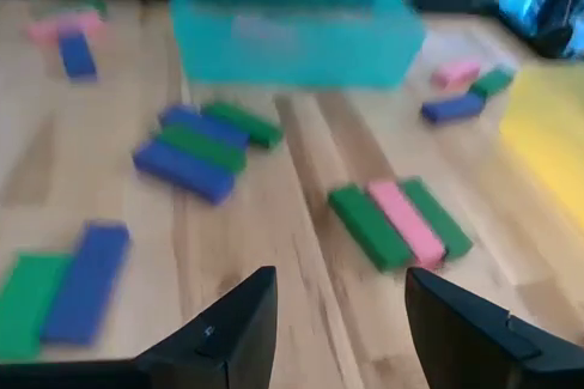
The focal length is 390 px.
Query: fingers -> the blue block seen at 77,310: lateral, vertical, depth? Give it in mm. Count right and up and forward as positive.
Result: [-137, -64, 78]
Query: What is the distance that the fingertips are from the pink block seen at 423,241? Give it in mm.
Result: 178
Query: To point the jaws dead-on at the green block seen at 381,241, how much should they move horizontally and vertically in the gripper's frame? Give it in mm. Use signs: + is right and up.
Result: [35, -55]
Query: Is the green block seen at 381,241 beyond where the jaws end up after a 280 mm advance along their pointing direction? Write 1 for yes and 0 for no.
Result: 0
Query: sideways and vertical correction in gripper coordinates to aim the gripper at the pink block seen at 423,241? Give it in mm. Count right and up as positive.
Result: [65, -57]
